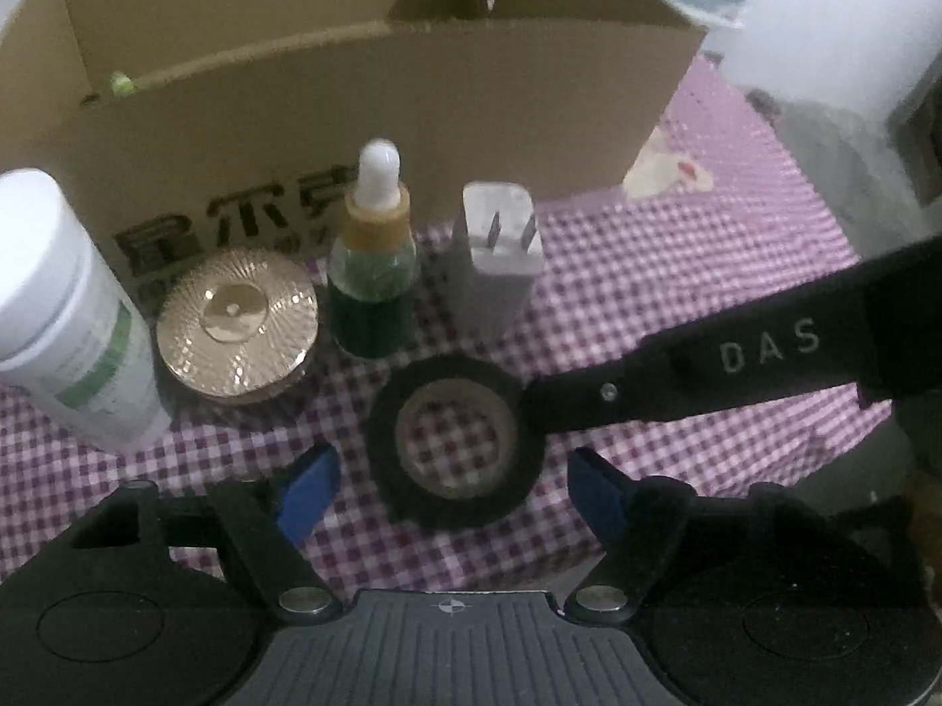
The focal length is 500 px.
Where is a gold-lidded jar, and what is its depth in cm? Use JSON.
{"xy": [238, 323], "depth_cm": 15.0}
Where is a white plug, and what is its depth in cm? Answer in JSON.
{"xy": [494, 253], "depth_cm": 17.4}
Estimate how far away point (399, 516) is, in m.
0.171
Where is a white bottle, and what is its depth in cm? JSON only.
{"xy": [93, 347], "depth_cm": 11.1}
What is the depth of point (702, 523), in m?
0.080
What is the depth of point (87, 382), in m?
0.114
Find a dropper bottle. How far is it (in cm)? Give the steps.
Location: (372, 257)
Endpoints: (332, 249), (415, 249)
Apparent size = 415 - 332 = 83 px
True size ~ 2.6 cm
Depth = focal length * true size / apparent size = 500 * 2.6 / 83 = 15.7 cm
